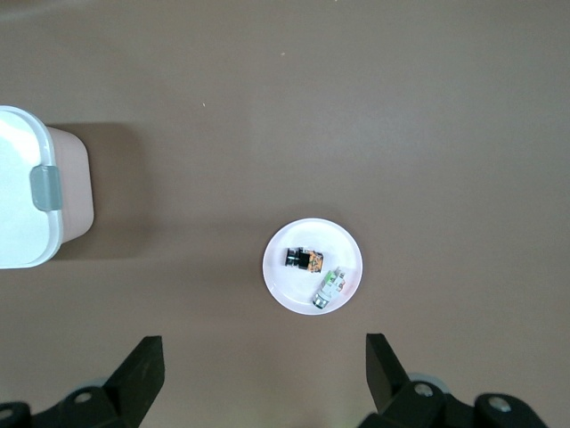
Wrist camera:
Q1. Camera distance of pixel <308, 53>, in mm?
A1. About 601 millimetres

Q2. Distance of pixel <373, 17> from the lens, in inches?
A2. About 23.2 inches

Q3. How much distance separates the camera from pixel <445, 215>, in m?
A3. About 0.630 metres

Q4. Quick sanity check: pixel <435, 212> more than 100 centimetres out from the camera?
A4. No

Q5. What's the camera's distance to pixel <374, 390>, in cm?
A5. About 13.4 centimetres

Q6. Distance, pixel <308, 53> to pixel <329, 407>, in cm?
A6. About 68.0 centimetres

